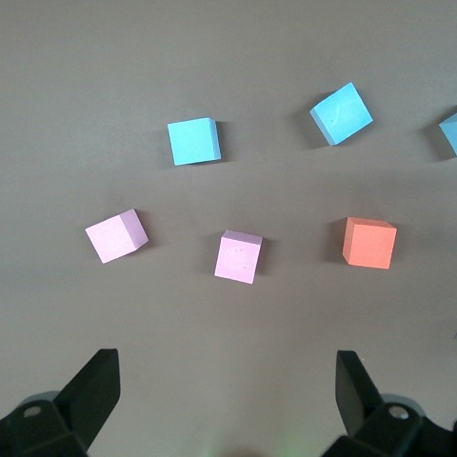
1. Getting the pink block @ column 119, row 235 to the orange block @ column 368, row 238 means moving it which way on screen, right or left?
Right.
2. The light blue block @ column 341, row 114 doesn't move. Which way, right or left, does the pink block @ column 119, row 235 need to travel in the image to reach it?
Right.
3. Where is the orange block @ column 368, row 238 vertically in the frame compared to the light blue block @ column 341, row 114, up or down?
Down.
